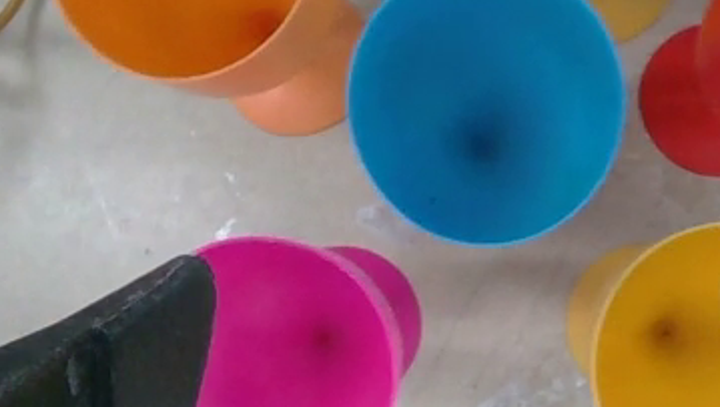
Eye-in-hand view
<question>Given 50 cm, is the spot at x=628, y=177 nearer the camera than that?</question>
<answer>yes</answer>
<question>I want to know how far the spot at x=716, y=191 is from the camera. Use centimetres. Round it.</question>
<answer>40 cm</answer>
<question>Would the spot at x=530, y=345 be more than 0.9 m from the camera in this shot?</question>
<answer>no</answer>
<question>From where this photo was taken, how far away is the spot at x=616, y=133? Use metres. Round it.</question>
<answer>0.24 m</answer>
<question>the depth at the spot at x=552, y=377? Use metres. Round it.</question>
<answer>0.40 m</answer>
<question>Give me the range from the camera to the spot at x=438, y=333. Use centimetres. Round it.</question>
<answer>41 cm</answer>
